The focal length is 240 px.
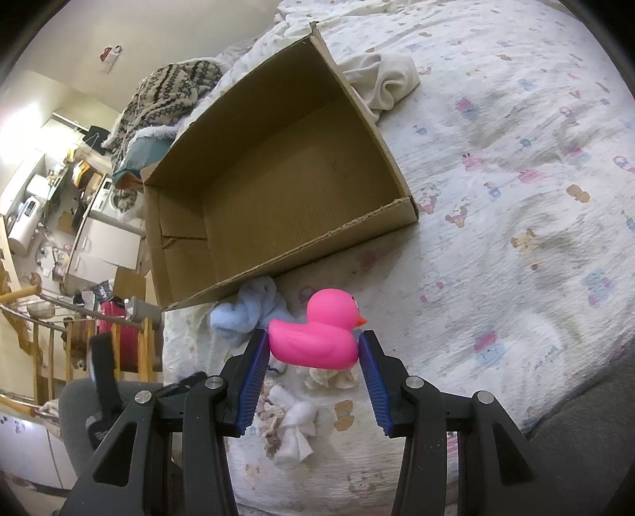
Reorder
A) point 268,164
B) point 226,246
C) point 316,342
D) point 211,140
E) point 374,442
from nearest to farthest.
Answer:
1. point 316,342
2. point 374,442
3. point 211,140
4. point 268,164
5. point 226,246

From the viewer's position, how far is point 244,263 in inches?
12.05

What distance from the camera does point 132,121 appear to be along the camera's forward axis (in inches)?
23.12

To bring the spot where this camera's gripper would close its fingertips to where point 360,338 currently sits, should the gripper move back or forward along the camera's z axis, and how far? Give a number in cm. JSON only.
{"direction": "back", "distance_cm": 1.8}

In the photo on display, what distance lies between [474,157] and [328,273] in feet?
0.631

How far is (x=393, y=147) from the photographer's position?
9.18 inches

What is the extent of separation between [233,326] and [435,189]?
8.84 inches

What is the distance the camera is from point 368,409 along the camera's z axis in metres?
0.168

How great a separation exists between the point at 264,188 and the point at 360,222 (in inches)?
7.59

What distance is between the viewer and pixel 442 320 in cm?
15.7

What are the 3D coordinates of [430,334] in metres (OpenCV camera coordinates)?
(0.083, 0.043, 0.160)

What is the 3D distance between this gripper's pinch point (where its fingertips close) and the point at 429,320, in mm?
89

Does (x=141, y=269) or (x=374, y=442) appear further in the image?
(x=141, y=269)

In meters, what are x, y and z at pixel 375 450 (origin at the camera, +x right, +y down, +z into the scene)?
(0.043, 0.126, 0.140)

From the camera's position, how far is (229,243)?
32.0 centimetres

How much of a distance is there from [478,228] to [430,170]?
85 millimetres

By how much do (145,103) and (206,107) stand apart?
0.932ft

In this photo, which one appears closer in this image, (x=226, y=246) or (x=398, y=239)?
(x=398, y=239)

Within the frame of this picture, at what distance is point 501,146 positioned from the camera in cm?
16.4

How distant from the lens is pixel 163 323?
149.1cm

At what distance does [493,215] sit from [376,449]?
19.8 centimetres

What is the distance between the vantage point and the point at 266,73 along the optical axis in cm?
17.2

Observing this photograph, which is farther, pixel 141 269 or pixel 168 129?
pixel 141 269

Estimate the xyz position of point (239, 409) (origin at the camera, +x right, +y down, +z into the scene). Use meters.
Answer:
(-0.025, 0.043, 0.068)

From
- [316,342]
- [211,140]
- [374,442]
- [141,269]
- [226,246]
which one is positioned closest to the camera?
[316,342]

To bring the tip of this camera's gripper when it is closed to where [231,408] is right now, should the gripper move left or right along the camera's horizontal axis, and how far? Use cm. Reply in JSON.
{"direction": "left", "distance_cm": 2.8}

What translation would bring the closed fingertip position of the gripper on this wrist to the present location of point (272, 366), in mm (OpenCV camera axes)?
(-42, 48, 85)
